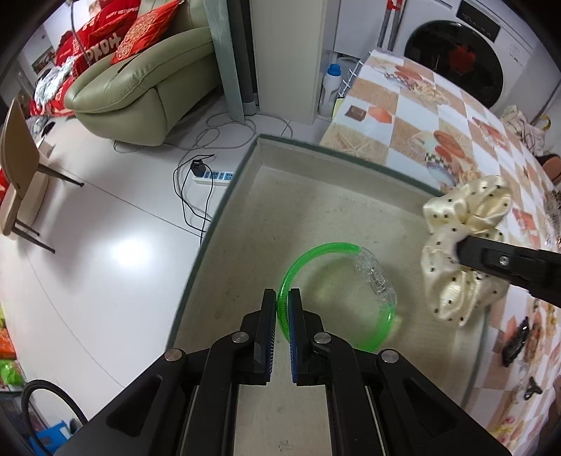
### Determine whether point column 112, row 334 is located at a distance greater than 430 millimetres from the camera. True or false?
true

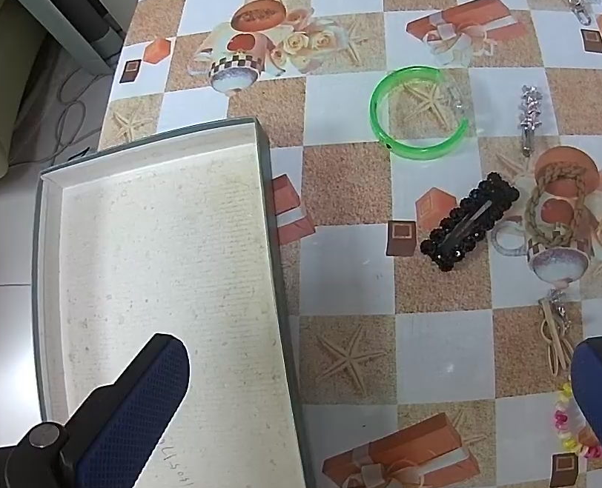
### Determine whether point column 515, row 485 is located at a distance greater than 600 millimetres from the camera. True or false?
false

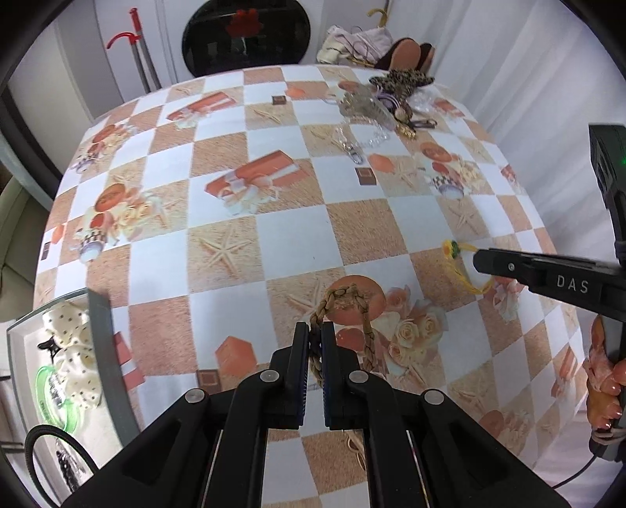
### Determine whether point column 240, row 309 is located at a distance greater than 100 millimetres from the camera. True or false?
true

